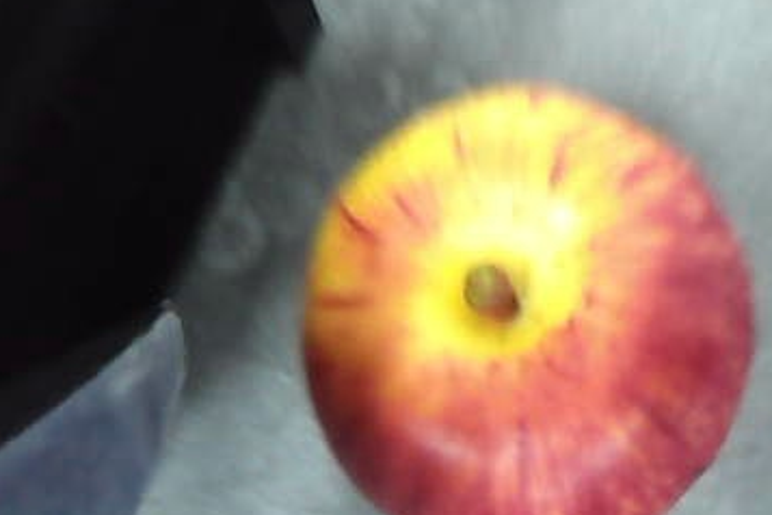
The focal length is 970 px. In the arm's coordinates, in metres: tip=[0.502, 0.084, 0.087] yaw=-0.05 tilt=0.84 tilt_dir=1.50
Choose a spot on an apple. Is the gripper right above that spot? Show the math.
Apple: pixel (530, 317)
Spot straight below the gripper: (528, 334)
Offset right in the picture ≈ 0.000 m
Offset up in the picture ≈ 0.002 m
Picture right, in the arm's axes = (cos(yaw), sin(yaw)) = (cos(-0.05), sin(-0.05)) = (0.999, -0.050)
Picture up, in the arm's axes = (-sin(yaw), cos(yaw)) = (0.050, 0.999)
Move = offset right × picture right + offset up × picture up = 0.000 × (0.999, -0.050) + 0.002 × (0.050, 0.999) = (0.000, 0.002) m
New position = tip + move = (0.502, 0.084) + (0.000, 0.002) = (0.502, 0.086) m
Distance to move = √(0.000² + 0.002²) = 0.002 m
Lined up (within 0.02 m)? 0.002 < 0.02, so yes
